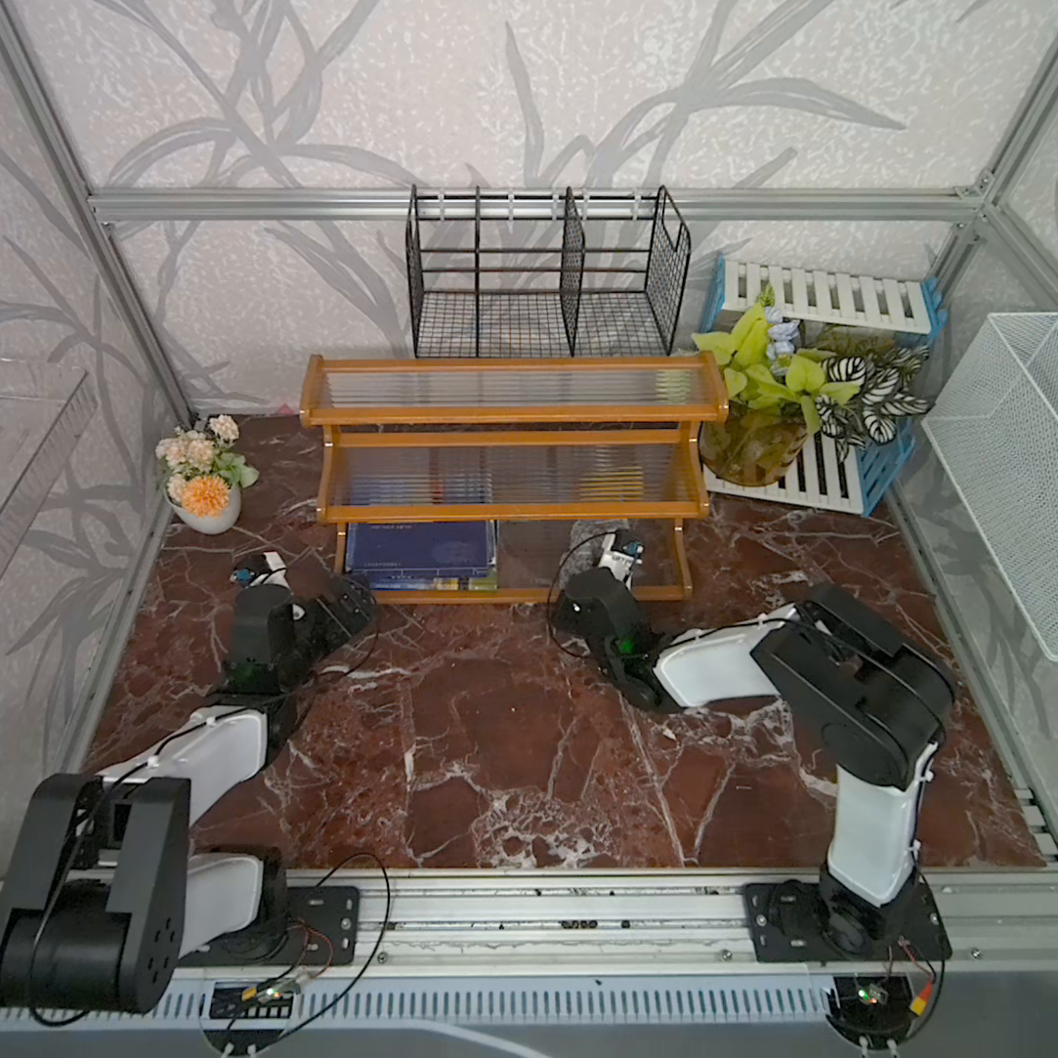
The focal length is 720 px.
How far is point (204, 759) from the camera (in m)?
0.539
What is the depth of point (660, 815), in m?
0.824
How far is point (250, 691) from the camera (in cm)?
70.6
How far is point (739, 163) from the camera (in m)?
0.949
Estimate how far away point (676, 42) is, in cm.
83.6
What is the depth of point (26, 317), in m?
0.874
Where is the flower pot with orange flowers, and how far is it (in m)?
(204, 481), 0.999 m
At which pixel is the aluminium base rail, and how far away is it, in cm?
(1052, 915), 77.1 cm
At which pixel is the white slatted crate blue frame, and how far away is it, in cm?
(825, 307), 98.7 cm
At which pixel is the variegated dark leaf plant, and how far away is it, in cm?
(881, 369), 91.3 cm
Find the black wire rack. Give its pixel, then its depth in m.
(493, 272), 1.071 m
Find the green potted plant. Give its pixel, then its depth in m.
(774, 396), 0.927 m
